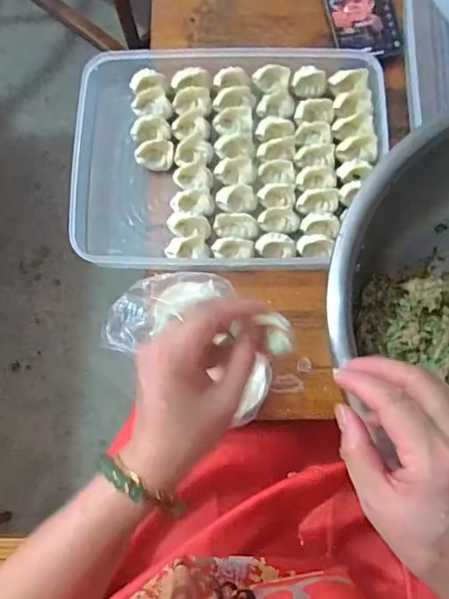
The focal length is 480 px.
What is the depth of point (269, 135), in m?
0.534
